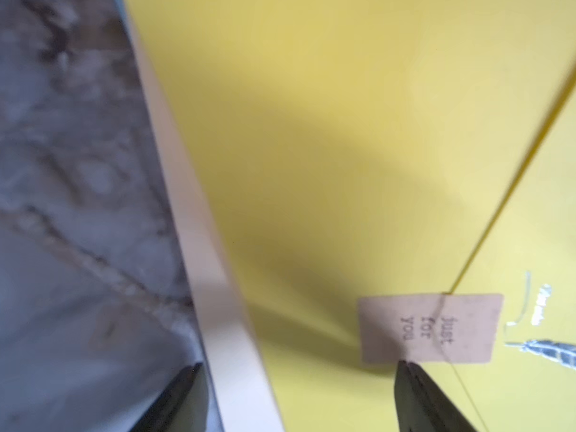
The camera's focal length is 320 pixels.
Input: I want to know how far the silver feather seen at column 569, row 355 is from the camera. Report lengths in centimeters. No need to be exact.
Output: 10 cm.
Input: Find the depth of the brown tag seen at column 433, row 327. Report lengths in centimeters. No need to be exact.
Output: 10 cm.
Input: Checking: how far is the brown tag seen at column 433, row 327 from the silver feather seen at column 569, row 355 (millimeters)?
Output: 47 mm.
